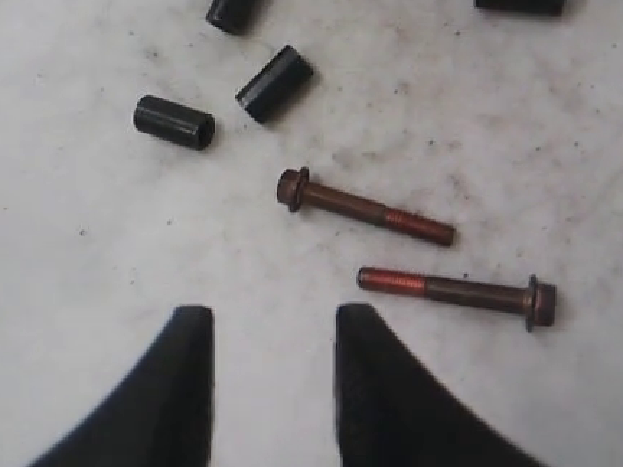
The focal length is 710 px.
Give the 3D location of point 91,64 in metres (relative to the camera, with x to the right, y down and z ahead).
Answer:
(-0.110, -0.084, 0.340)

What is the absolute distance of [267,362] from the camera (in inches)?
11.99

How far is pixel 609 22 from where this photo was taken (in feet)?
0.919

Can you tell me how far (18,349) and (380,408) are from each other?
28.9 centimetres

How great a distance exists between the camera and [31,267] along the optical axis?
339mm

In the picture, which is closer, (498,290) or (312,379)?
(498,290)

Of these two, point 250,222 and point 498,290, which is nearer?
point 498,290

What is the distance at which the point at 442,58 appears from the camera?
0.970 feet

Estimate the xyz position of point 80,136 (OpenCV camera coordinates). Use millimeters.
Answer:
(-114, -47, 338)

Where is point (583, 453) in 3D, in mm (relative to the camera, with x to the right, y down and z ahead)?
(97, 78, 272)

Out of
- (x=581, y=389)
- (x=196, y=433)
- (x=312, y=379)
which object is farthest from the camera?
(x=312, y=379)

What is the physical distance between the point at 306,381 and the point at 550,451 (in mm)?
94

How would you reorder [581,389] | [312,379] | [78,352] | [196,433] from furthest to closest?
1. [78,352]
2. [312,379]
3. [581,389]
4. [196,433]

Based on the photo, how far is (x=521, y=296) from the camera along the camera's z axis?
0.270 metres

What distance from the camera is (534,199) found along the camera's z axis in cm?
28.2

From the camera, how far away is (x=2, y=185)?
1.139 feet

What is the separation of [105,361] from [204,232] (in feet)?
0.240

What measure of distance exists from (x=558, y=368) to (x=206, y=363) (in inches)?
8.05

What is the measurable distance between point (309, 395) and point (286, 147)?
0.105 metres

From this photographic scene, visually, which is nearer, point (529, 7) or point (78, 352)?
point (529, 7)

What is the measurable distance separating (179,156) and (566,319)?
177 mm

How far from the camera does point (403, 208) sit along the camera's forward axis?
0.295m

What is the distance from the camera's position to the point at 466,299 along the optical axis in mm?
277
